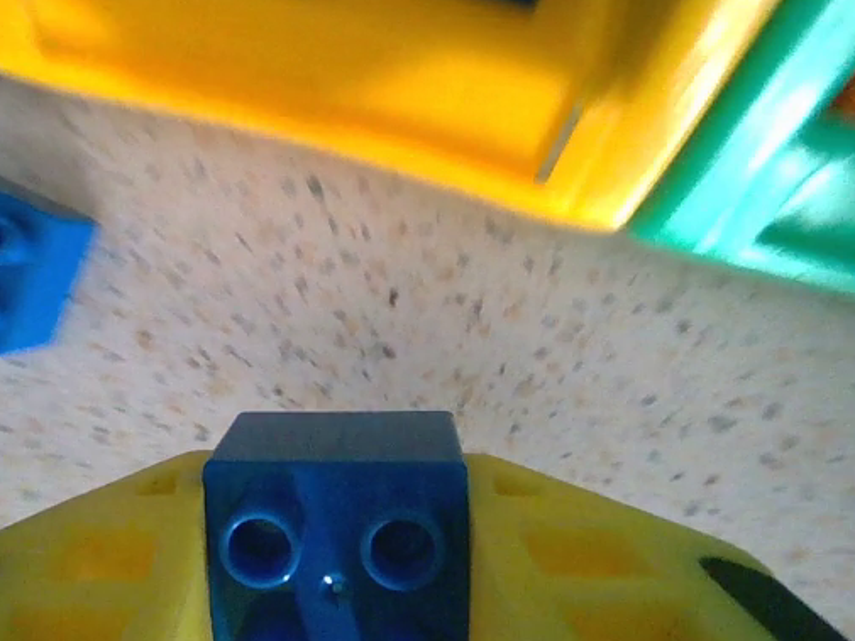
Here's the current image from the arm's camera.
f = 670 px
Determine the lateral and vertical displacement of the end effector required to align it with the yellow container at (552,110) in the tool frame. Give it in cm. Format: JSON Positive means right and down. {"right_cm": 3.1, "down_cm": -4.7}
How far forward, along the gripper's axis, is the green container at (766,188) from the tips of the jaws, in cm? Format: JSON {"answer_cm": 1.9}
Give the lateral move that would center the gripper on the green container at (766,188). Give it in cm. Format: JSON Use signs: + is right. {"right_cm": 6.0}
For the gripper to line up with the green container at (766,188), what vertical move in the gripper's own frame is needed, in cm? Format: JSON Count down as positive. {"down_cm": -3.8}
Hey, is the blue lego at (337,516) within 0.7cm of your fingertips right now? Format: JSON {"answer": false}
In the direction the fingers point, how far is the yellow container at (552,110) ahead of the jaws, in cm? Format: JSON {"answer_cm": 2.7}
